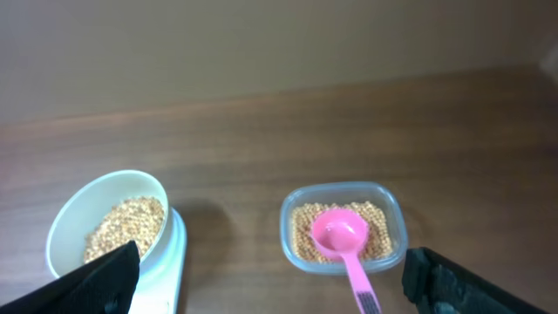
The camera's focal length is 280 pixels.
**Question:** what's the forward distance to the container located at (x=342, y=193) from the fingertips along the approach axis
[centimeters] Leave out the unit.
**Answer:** 28.5

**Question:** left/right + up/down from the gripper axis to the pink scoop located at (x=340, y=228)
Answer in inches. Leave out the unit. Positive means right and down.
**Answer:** 3.6, 7.6

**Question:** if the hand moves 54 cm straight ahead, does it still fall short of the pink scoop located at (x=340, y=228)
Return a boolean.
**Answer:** false

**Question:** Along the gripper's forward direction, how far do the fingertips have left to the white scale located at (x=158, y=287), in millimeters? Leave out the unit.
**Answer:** 216

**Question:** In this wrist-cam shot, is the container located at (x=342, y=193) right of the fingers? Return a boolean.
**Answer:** true

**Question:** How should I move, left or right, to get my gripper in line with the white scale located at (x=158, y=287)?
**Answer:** left

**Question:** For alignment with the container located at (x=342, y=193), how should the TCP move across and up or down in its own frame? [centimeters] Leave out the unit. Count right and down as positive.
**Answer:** 9.5, 15.1

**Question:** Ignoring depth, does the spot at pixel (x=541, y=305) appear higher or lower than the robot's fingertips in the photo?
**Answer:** lower

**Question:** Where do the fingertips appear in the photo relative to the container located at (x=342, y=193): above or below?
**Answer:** below

